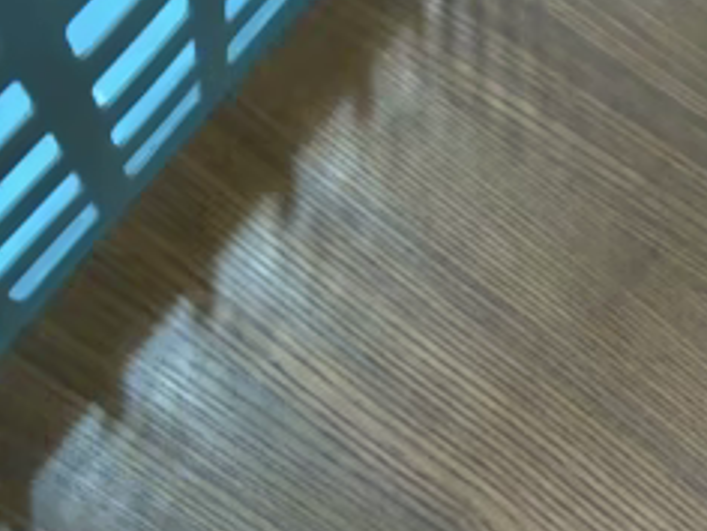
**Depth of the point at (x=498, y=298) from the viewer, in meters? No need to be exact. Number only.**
0.28

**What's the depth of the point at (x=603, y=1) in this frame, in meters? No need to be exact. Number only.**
0.31

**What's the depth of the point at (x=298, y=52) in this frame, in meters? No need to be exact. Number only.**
0.31

